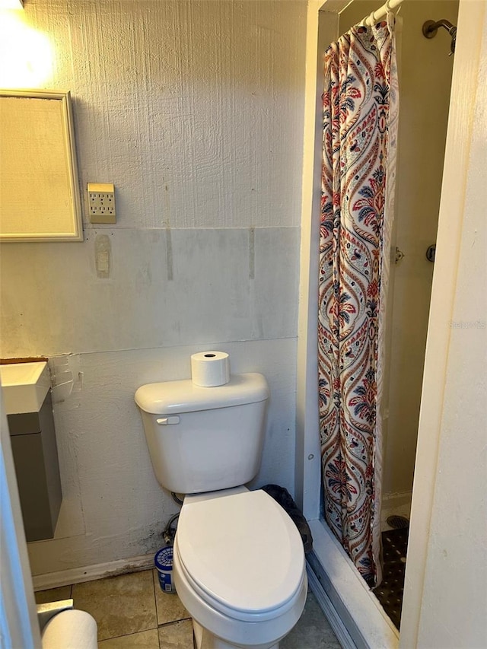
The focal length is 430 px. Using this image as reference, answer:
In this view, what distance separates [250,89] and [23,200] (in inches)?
32.1

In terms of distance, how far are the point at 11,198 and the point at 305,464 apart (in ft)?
4.57

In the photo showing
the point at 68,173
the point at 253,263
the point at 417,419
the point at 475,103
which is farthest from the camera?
the point at 417,419

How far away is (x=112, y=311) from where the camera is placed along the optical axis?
1.46 m

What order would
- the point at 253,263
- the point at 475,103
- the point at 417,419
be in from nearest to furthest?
the point at 475,103 < the point at 253,263 < the point at 417,419

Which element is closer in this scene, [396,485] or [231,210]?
[231,210]

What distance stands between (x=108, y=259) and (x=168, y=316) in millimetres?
276

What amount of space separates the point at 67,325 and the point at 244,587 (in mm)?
949

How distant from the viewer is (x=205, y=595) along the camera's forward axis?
108cm

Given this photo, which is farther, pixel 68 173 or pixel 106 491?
pixel 106 491

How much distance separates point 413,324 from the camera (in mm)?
1776

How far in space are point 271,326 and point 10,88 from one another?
111 cm

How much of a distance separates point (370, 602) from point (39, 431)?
3.82 ft

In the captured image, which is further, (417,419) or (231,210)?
(417,419)

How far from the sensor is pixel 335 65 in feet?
4.37

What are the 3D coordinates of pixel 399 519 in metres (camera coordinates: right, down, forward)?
(0.68, 0.85, 1.87)

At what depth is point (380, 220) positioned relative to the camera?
4.30ft

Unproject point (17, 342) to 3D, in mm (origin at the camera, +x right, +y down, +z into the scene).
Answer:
(-731, 59, 1394)

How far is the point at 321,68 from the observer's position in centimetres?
142

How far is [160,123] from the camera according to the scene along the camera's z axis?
139cm

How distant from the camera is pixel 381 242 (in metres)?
1.29

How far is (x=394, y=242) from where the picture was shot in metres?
1.66

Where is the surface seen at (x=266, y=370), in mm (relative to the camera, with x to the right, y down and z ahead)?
(90, 177, 1662)
